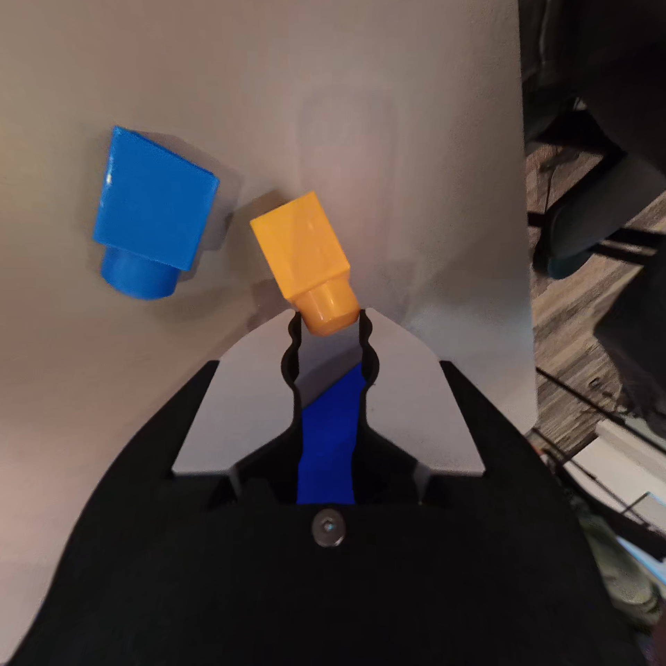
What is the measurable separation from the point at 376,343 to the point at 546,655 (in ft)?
0.251

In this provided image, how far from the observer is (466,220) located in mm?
197

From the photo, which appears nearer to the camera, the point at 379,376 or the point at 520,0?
the point at 379,376

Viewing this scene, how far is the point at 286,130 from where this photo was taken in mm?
129

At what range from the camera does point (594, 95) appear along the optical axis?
0.688ft

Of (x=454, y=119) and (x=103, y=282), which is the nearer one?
(x=103, y=282)

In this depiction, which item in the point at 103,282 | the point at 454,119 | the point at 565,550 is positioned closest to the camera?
the point at 565,550

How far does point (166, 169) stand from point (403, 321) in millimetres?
177

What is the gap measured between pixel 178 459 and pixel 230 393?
0.069ft

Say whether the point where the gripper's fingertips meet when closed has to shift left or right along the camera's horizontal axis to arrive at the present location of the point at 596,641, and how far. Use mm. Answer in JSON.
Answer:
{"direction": "right", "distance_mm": 38}

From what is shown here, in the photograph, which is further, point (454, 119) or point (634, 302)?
point (634, 302)

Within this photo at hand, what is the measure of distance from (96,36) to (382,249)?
149 mm

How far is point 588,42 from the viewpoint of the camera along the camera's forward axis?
0.191 m

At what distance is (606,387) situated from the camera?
10.249ft

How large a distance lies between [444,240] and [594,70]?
0.527ft

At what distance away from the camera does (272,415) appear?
74 millimetres

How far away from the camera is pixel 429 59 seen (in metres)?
0.136

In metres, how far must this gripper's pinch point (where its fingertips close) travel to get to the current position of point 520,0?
0.252

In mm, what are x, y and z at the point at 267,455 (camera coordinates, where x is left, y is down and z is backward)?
(16, 29, -66)

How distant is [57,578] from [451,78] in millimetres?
226

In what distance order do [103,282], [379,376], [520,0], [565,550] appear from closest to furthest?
[565,550] < [379,376] < [103,282] < [520,0]

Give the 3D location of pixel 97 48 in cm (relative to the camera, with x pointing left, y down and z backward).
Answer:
(8.0, -9.7, -9.5)

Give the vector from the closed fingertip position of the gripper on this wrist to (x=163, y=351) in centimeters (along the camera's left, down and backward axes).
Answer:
(9.5, 2.0, -1.5)

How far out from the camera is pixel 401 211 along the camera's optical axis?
6.80 inches

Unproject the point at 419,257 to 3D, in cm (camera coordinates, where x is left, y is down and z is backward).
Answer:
(-6.1, -5.3, -19.7)

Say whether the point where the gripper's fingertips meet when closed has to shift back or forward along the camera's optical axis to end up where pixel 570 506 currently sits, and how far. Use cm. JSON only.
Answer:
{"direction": "back", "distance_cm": 8.8}

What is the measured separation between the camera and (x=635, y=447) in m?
3.570
